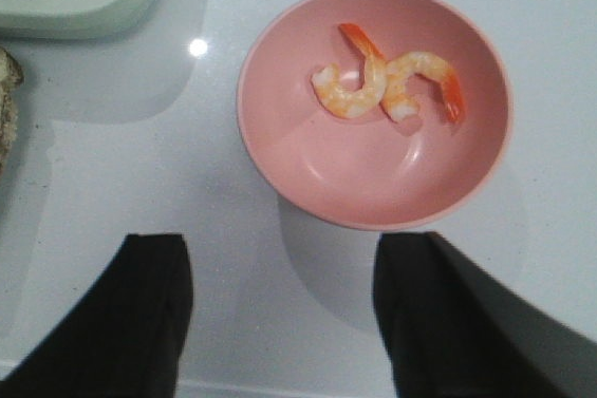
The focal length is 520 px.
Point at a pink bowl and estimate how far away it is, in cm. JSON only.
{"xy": [373, 173], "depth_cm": 29.3}
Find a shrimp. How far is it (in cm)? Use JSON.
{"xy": [344, 102], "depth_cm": 30.0}
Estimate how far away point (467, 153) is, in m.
0.271
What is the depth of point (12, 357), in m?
0.284
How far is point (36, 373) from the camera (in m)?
0.074
